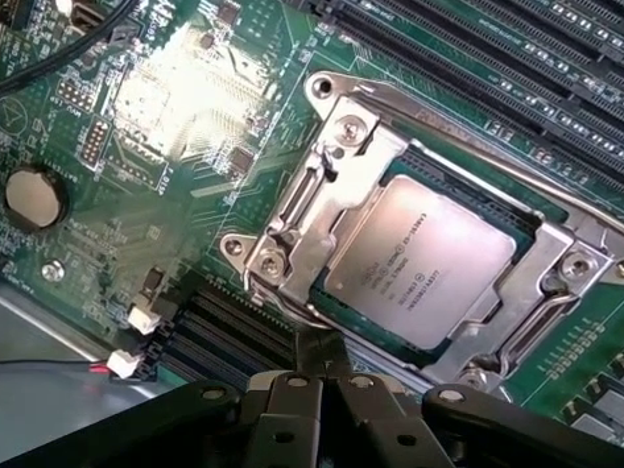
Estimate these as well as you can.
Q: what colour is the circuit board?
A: green
Q: Which is further into the scene, pixel (404, 397) or the cpu at (422, 260)?
A: The cpu at (422, 260).
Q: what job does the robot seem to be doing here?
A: working on computer hardware, around the processor socket
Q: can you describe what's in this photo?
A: it's a close view of a green computer motherboard with a silver processor held in a metal socket frame. there are long black slots near the top right and lower left, plus a round coin battery on the left. a dark gripper reaches in from the bottom edge.
Q: What is the distance between the camera and pixel (376, 244), in inches? Spell it out.
A: Six inches.
